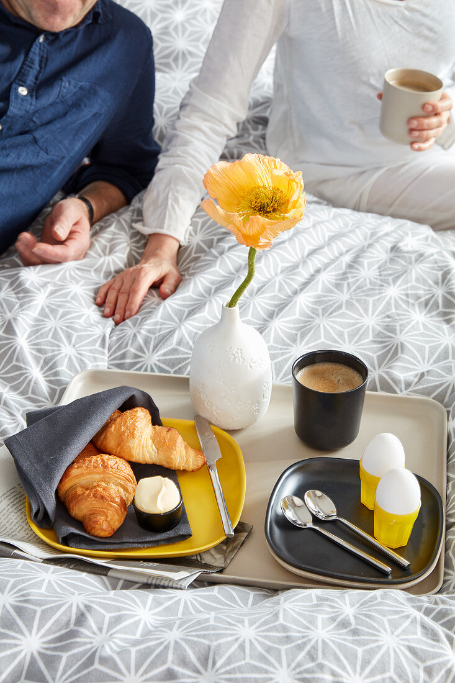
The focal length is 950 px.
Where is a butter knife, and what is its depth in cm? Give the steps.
Location: (211, 465)
Endpoints: (201, 415), (229, 535)
Apparent size = √((229 − 201)² + (535 − 415)²) = 123 px
Actual size ≈ 13.1 cm
Distance = focal length × actual size / apparent size = 950 × 13.1 / 123 = 101.2 cm
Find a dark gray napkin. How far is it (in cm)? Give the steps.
Location: (62, 449)
Endpoints: (51, 408), (120, 546)
Apparent size = √((120 − 51)² + (546 − 408)²) = 154 px
Actual size ≈ 15.6 cm
Distance = focal length × actual size / apparent size = 950 × 15.6 / 154 = 96.2 cm
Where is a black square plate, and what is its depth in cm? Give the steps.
Location: (352, 511)
Endpoints: (267, 505), (437, 551)
Apparent size = √((437 − 267)² + (551 − 505)²) = 176 px
Actual size ≈ 17.2 cm
Distance = focal length × actual size / apparent size = 950 × 17.2 / 176 = 92.8 cm
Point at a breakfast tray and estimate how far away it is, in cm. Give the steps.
Location: (285, 451)
Endpoints: (61, 400), (444, 490)
Apparent size = √((444 − 61)² + (490 − 400)²) = 393 px
Actual size ≈ 43.6 cm
Distance = focal length × actual size / apparent size = 950 × 43.6 / 393 = 105.4 cm
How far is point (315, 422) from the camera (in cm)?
100.7
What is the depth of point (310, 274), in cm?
137.0
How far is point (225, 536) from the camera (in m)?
0.927
